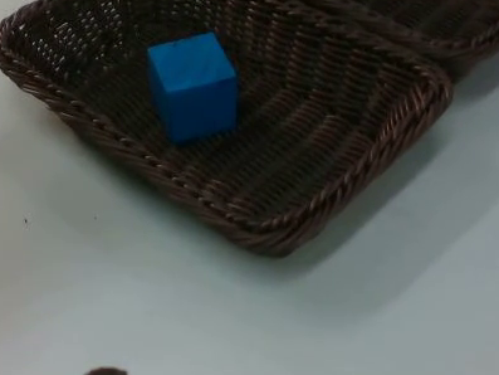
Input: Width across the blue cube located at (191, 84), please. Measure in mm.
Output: About 61 mm.
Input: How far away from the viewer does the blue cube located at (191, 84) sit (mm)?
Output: About 507 mm.
